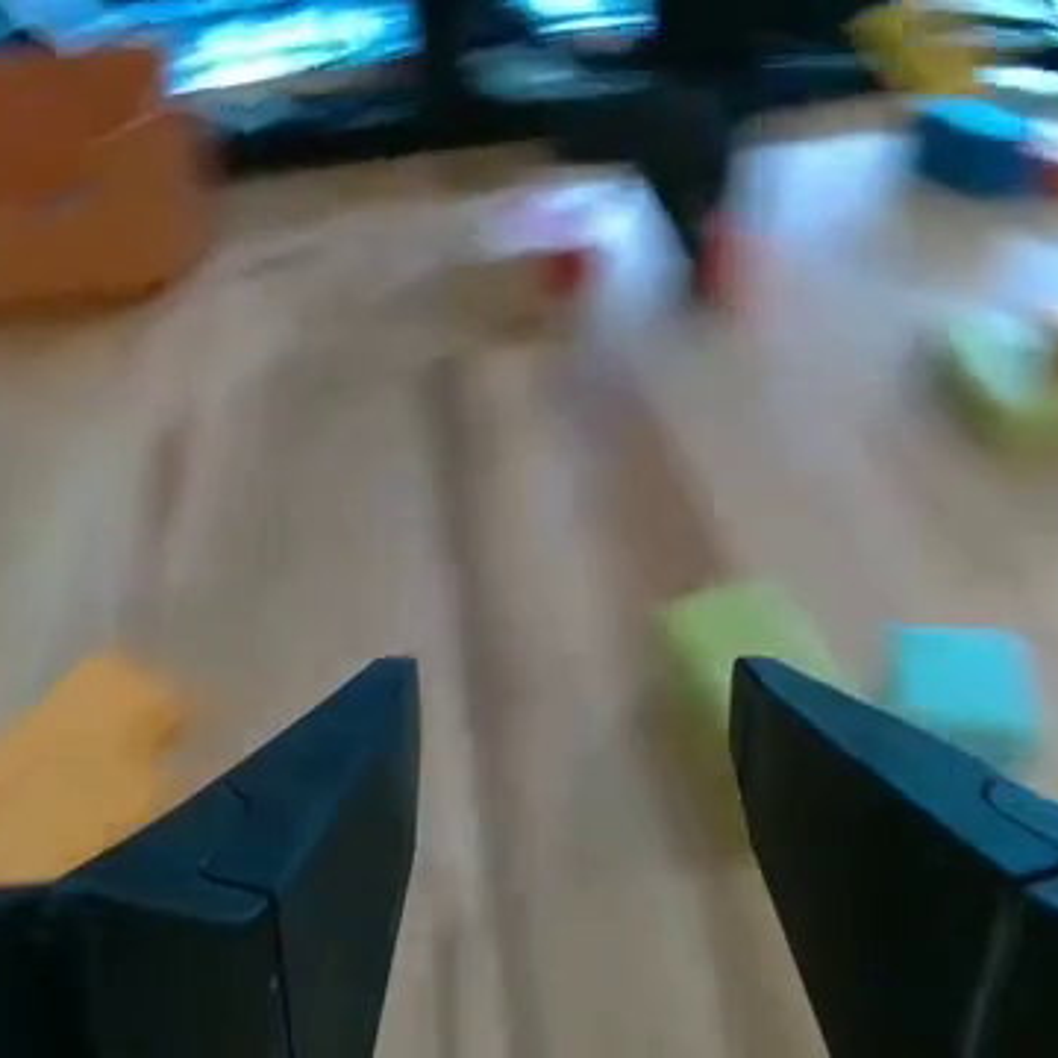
Q: Is the gripper opening of 0.02 meters wide enough to fit around the green block @ [1018, 407]? (Y/N)
A: N.
Q: The direction from the green block @ [1018, 407] to the teal block @ [965, 689] in the image: down or up?
A: Down.
Q: If the robot picked up the green block @ [1018, 407] and carried it to the teal block @ [965, 689], would that object end up farther from the camera or closer to it than where it started?
A: Closer.
